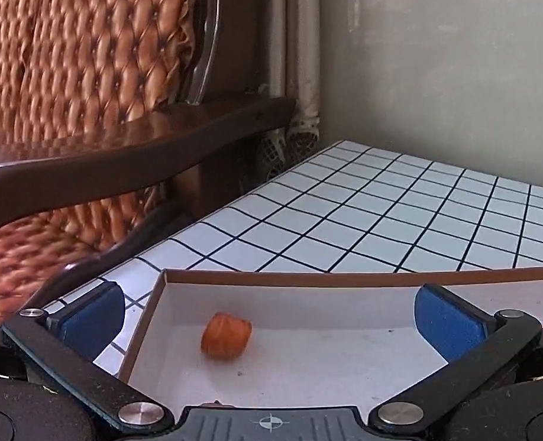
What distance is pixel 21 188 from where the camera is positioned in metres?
0.31

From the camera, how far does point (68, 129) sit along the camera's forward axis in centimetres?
67.9

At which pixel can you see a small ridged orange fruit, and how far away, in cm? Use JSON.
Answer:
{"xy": [225, 336], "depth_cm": 25.8}

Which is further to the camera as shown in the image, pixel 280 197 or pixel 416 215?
pixel 280 197

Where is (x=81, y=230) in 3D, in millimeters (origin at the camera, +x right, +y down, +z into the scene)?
(-321, 21, 702)

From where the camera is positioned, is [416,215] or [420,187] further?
[420,187]

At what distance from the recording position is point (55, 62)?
707 millimetres

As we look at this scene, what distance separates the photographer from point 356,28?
61.0cm

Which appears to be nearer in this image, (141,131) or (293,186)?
(141,131)

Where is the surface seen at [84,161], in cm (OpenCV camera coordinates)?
(-16.6, -5.0, 36.4)

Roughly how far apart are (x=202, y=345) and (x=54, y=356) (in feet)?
0.63

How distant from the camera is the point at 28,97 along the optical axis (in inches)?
30.44

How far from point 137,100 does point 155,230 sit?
0.19 m

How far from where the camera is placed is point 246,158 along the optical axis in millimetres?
630

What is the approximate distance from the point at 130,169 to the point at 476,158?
18.24 inches

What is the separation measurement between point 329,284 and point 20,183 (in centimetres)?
24.8

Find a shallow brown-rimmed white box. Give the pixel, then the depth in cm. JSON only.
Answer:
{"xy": [378, 278], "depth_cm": 27.3}

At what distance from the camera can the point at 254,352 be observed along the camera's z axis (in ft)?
0.89

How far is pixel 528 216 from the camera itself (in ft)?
1.43
